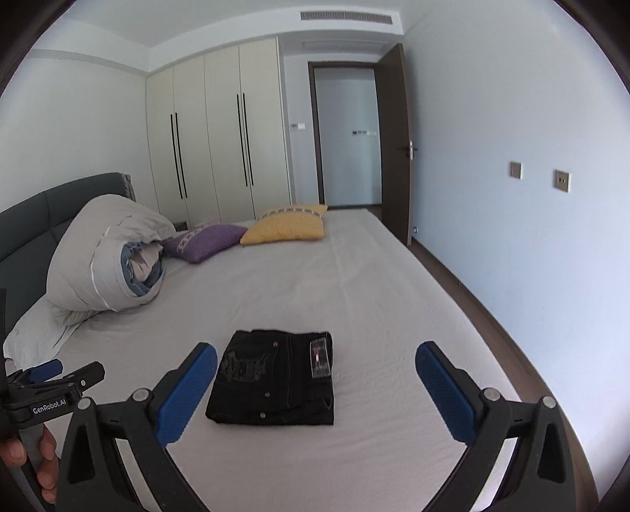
I'm wondering how far the bed at 354,284 is from the surface at 374,446.
Answer:
49.4 cm
Need depth of the surface at 374,446 from the camera.
Answer:
29.0 cm
How far off is the surface at 227,89 from the surface at 460,269?
Answer:
251.0 cm
Of the two, the bed at 354,284 and the surface at 227,89, which one is farther back?
Answer:
the surface at 227,89
